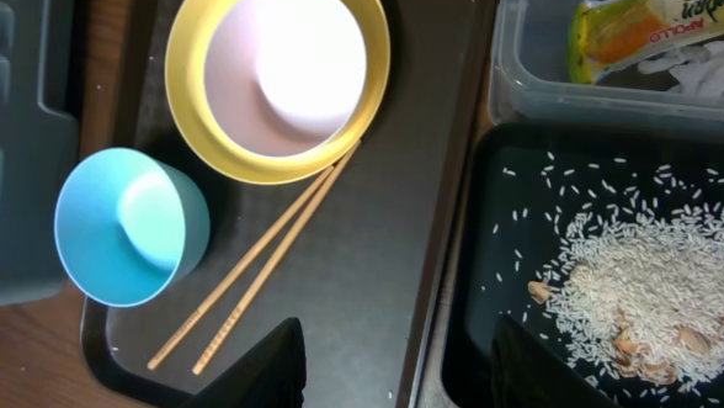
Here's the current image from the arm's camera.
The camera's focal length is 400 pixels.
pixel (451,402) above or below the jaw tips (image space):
below
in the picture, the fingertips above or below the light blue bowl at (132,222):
below
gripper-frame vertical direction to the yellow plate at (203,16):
up
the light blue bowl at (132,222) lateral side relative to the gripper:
left
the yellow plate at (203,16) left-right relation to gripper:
left
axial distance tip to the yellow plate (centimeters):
28.1
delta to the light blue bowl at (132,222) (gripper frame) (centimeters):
23.0 left, 9.0 down, 24.0 forward
